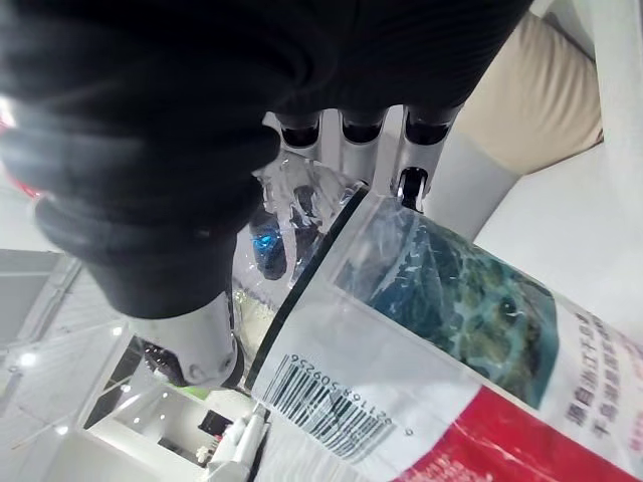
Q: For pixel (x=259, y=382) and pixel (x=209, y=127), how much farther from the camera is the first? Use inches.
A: 1.8 in
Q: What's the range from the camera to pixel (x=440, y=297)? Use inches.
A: 3.5 in
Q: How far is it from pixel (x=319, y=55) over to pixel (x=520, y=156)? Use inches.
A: 33.6 in
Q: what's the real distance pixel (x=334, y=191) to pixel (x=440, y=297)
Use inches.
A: 1.8 in
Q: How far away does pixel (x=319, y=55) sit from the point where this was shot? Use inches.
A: 1.9 in
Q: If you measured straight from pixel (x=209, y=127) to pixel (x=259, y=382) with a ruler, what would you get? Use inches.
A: 2.9 in
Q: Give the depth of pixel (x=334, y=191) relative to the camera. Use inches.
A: 3.9 in
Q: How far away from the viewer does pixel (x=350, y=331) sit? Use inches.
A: 3.3 in
